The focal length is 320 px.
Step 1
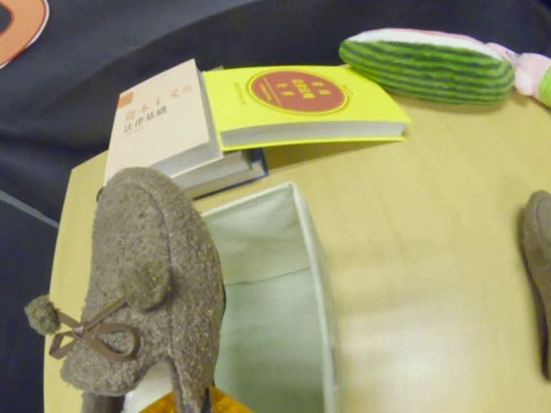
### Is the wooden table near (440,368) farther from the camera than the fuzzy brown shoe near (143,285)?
yes

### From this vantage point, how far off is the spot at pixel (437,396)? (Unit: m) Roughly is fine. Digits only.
0.24

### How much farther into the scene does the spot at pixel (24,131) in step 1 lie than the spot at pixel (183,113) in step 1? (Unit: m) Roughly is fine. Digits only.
0.15

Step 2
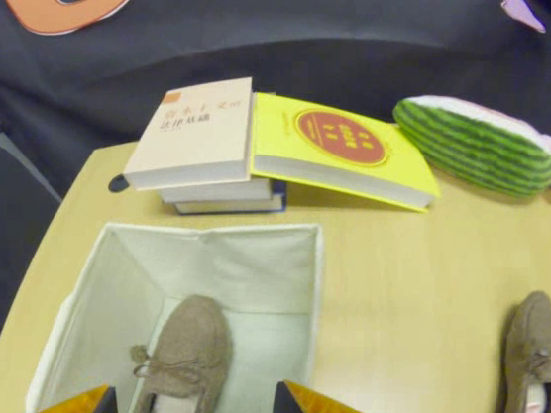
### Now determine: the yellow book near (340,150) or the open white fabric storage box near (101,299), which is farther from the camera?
yellow book

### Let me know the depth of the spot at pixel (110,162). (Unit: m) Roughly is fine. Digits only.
0.65

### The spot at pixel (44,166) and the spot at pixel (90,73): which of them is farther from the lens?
spot at pixel (44,166)

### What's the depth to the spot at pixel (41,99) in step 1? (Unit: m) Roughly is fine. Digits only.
0.53

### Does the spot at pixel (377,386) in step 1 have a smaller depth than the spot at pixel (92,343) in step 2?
no

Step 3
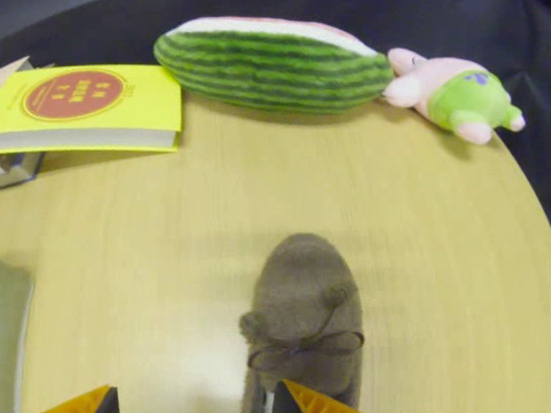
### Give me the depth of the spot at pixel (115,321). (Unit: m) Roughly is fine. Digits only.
0.24

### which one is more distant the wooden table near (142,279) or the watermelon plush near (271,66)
watermelon plush

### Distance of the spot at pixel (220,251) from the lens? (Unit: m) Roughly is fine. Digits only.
0.29

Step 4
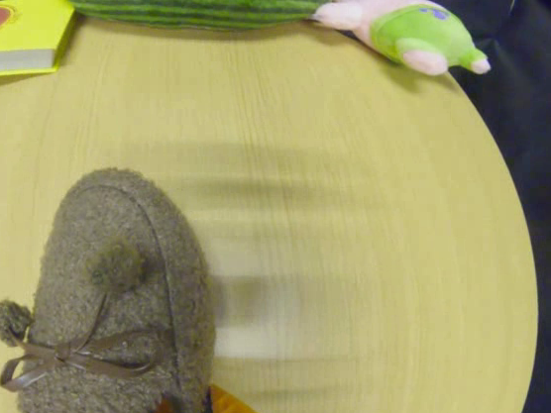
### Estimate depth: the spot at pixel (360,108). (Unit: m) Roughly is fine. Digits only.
0.32

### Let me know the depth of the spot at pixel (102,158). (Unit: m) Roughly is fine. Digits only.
0.21

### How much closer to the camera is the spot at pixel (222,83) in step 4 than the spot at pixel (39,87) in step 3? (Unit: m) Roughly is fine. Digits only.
0.05

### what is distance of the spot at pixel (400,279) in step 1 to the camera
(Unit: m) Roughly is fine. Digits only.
0.34

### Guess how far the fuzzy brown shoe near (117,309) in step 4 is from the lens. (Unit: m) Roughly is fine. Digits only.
0.10

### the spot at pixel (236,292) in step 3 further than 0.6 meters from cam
no

